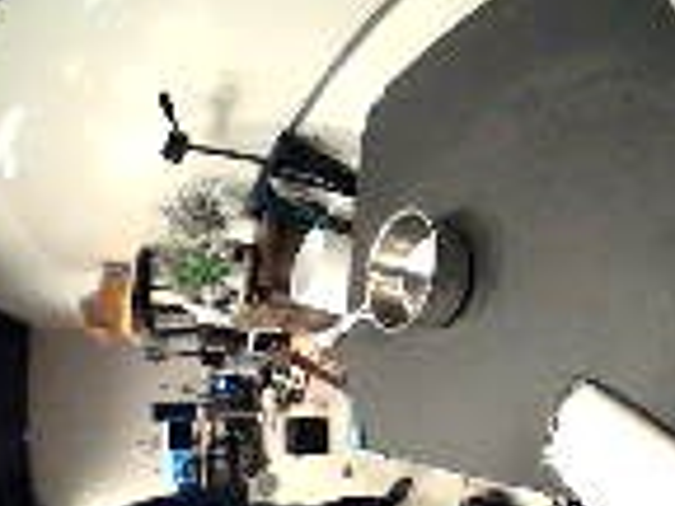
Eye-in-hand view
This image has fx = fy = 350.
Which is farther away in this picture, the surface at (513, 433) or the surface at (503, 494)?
surface at (503, 494)

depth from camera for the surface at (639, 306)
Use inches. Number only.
10.1

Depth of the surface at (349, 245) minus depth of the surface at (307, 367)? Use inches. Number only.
-37.8

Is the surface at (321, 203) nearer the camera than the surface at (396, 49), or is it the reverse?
surface at (396, 49)

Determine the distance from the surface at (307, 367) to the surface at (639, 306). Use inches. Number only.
87.0

